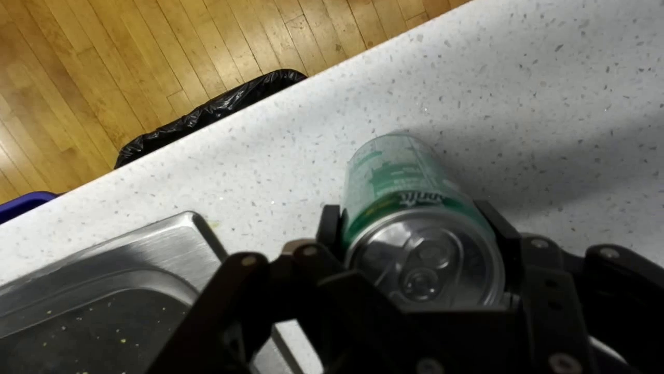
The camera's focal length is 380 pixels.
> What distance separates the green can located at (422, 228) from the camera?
about 123 mm
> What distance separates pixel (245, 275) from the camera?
about 109 mm
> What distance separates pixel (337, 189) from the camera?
about 233 mm
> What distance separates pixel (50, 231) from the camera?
about 261 mm
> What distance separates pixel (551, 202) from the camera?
about 226 mm
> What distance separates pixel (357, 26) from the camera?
about 983 mm
